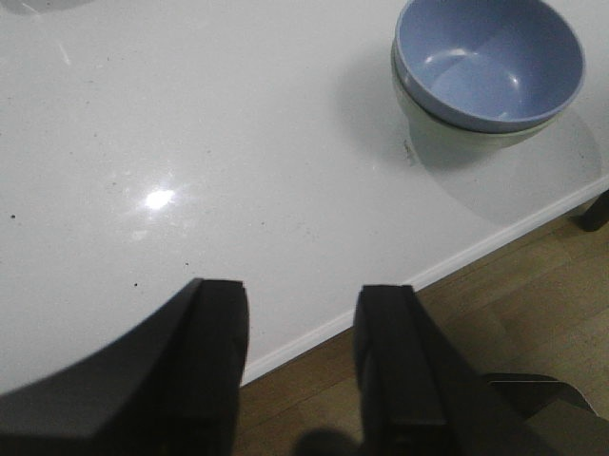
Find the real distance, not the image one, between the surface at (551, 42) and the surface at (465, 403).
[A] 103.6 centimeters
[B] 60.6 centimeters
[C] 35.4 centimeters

C

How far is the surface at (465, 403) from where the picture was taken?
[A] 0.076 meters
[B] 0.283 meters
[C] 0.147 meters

A

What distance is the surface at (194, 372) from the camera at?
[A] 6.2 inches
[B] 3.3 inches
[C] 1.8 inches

B

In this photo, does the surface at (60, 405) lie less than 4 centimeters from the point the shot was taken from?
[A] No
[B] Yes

A

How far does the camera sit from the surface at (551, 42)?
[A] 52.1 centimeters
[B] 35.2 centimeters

B

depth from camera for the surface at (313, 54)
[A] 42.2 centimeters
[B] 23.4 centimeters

A

